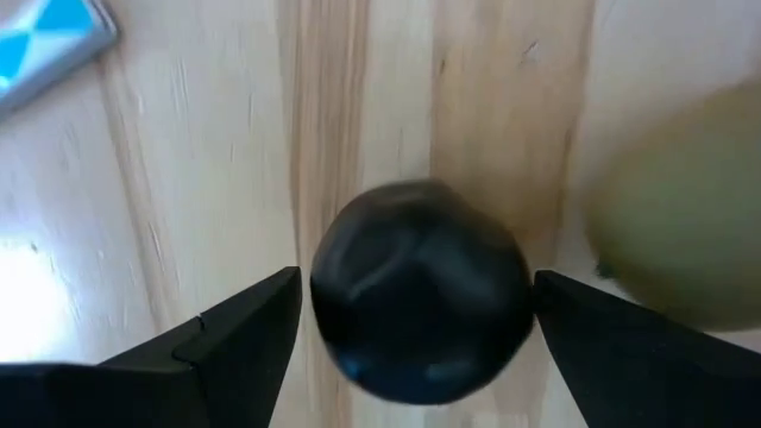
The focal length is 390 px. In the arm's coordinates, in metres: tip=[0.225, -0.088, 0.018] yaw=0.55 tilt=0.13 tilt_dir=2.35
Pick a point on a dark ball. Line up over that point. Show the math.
Dark ball: at (421, 289)
Where the gripper would land: (419, 284)
Gap right in the picture ~ -0.001 m
Gap up in the picture ~ 0.009 m
Picture right, in the arm's axes = (cos(yaw), sin(yaw)) = (cos(0.55), sin(0.55)) = (0.853, 0.523)
Picture up, in the arm's axes = (-sin(yaw), cos(yaw)) = (-0.523, 0.853)
Move = gap right * picture right + gap up * picture up = -0.001 * (0.853, 0.523) + 0.009 * (-0.523, 0.853) = (-0.006, 0.007) m
Target = tip + move = (0.225, -0.088) + (-0.006, 0.007) = (0.219, -0.081) m
Length of the move = sqrt((-0.006)**2 + 0.007**2) = 0.009 m
Lined up before moving (within 0.02 m)? 0.009 < 0.02, so yes
